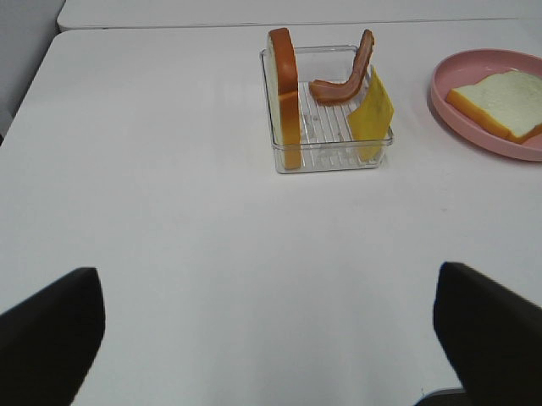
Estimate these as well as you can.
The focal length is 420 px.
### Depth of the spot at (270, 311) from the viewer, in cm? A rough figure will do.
Looks like 38 centimeters.

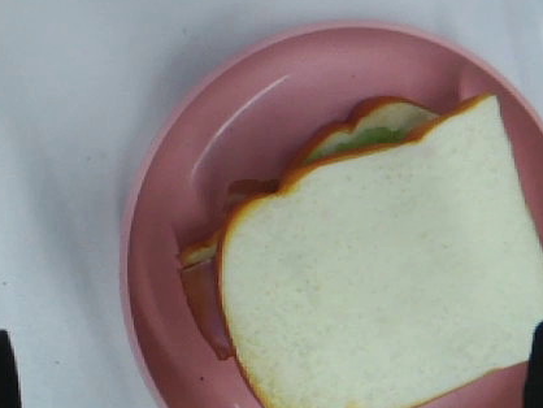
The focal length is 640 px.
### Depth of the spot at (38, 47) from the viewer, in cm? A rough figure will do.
Looks like 27 centimeters.

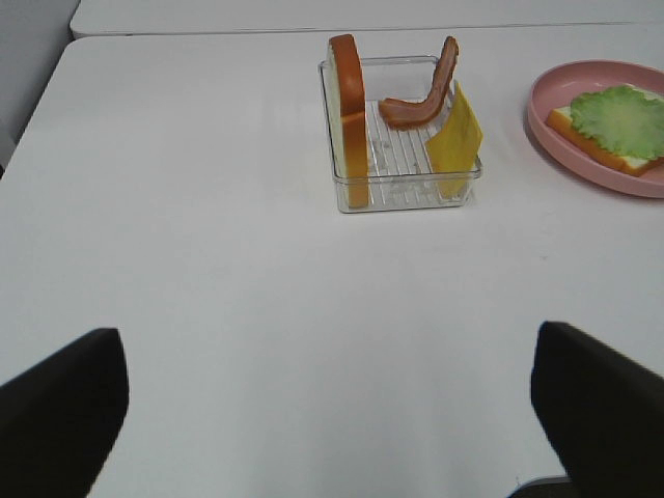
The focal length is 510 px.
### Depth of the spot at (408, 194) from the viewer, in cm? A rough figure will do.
Looks like 48 centimeters.

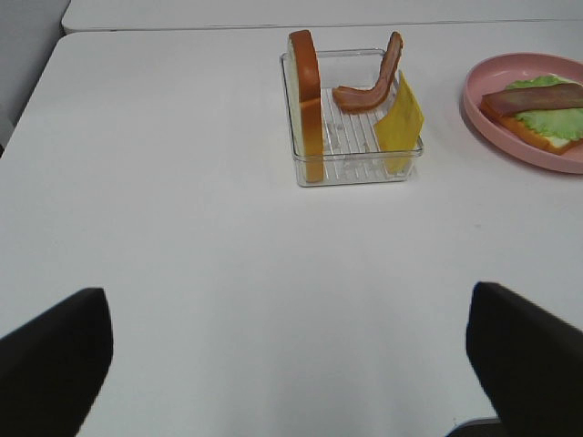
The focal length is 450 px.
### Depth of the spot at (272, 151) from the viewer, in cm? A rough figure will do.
Looks like 52 centimeters.

